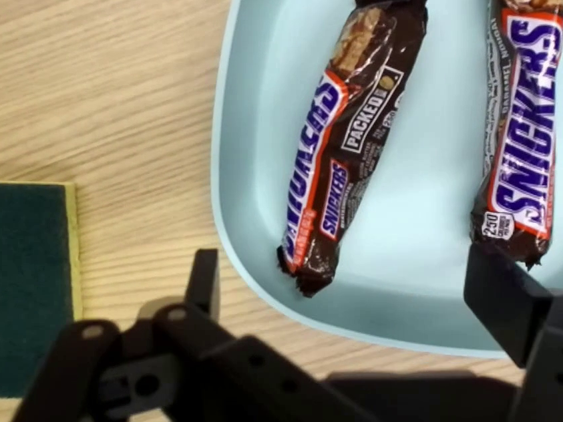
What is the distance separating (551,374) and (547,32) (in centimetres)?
14.4

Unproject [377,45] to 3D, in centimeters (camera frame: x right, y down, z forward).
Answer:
(3.6, -6.3, 18.8)

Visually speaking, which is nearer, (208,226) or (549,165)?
(549,165)

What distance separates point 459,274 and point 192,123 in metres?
0.144

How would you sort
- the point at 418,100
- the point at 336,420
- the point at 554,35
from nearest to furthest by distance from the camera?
the point at 336,420 → the point at 554,35 → the point at 418,100

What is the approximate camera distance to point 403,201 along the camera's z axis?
0.229 meters

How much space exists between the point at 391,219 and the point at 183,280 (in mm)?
106

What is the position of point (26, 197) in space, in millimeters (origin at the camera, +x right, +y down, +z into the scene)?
(-119, -6, 221)

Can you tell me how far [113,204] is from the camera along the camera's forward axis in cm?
23.7

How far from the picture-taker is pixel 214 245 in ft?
0.784

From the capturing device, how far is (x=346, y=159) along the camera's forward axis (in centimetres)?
20.0

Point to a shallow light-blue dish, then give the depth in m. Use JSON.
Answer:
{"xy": [415, 230], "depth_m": 0.231}

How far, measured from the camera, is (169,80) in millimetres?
225

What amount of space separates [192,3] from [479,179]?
5.99 inches

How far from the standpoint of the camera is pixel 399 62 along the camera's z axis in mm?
190

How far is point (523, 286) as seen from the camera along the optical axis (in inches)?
5.11

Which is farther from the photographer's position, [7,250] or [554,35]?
[7,250]

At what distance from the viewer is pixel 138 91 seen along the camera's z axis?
22.6 centimetres
